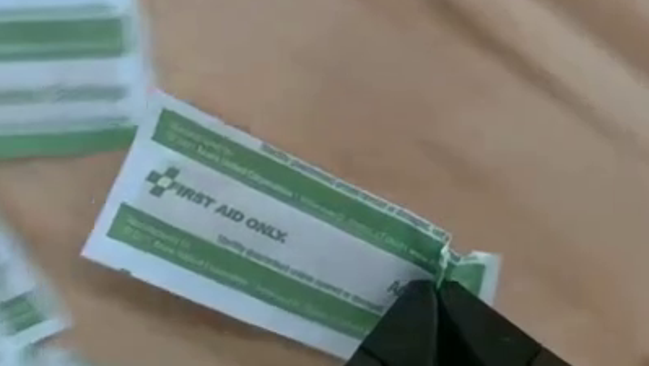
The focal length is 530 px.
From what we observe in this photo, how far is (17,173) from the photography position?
10.2cm

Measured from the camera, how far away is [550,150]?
0.096 m

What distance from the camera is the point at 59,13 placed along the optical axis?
9.7cm

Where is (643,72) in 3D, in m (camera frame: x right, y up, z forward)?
(0.059, 0.021, 0.092)

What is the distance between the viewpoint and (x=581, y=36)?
0.301ft

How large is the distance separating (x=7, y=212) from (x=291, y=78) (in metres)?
0.058

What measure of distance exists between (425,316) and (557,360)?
0.023m

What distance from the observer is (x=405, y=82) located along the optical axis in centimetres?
9.5

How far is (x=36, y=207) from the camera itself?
0.103 meters

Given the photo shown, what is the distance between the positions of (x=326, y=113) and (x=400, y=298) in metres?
0.036

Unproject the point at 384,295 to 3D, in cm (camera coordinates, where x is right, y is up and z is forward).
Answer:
(1.2, -2.2, 10.3)

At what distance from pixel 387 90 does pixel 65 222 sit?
0.064 metres

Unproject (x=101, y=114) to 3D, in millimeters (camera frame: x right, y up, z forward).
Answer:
(-39, 12, 100)

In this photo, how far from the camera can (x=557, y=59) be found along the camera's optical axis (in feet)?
0.304

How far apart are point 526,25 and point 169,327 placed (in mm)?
88

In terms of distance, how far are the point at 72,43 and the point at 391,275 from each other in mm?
70

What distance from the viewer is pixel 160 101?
99 millimetres

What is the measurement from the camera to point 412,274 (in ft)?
0.335
